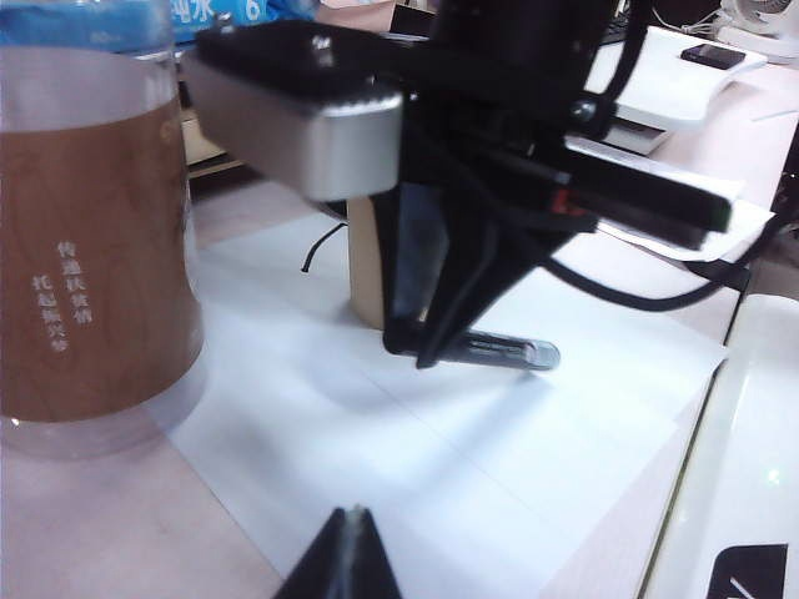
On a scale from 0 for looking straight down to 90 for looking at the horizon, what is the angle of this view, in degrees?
55
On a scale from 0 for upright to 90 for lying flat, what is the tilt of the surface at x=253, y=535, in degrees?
90
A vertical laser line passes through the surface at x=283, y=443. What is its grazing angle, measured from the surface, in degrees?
89
